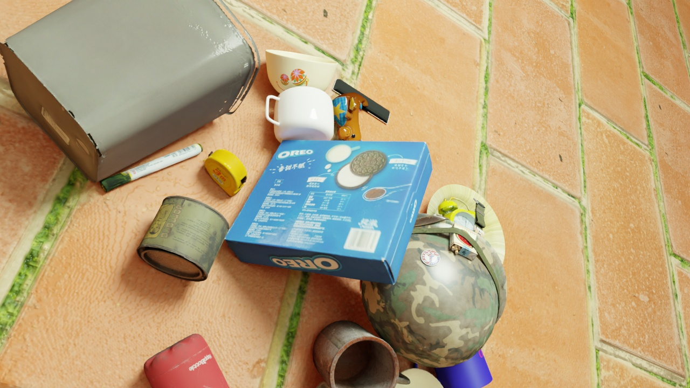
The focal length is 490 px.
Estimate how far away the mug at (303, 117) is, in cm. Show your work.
Edges: (265, 114), (334, 114)
Real size ~ 10.8 cm
Size in pixels = 334 - 265 = 69 px
Distance = focal length * real size / size in pixels = 490 * 10.8 / 69 = 76.7 cm
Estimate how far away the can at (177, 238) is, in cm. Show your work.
Edges: (198, 200), (165, 273)
Real size ~ 10.0 cm
Size in pixels = sqrt((198 - 165)**2 + (273 - 200)**2) = 80 px
Distance = focal length * real size / size in pixels = 490 * 10.0 / 80 = 61.2 cm
